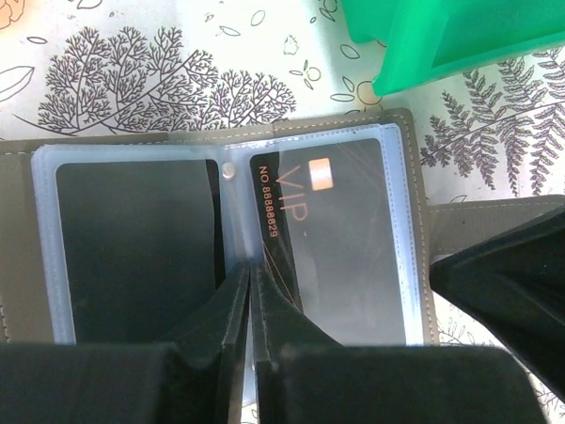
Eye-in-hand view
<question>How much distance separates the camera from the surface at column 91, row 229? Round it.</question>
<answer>~0.12 meters</answer>
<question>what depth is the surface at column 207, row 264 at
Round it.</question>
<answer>~0.14 meters</answer>
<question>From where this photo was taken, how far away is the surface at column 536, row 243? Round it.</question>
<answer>~0.12 meters</answer>
